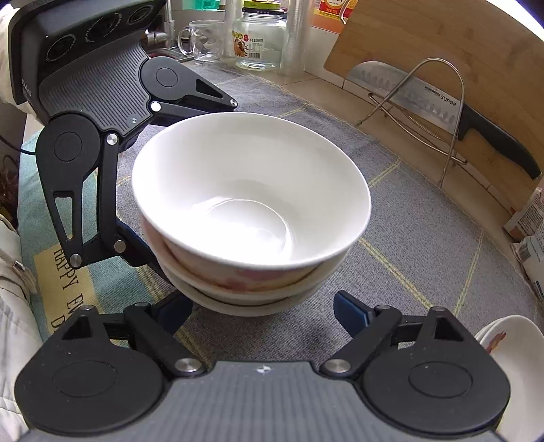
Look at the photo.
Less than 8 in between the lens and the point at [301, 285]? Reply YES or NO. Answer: YES
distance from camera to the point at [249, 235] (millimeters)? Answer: Estimated at 142 mm.
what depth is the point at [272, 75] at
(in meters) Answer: Somewhere near 0.414 m.
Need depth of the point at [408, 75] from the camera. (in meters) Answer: Around 0.233 m.
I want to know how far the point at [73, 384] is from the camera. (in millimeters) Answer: About 37 mm.
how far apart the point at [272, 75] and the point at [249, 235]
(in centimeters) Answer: The distance is about 40.6 cm.
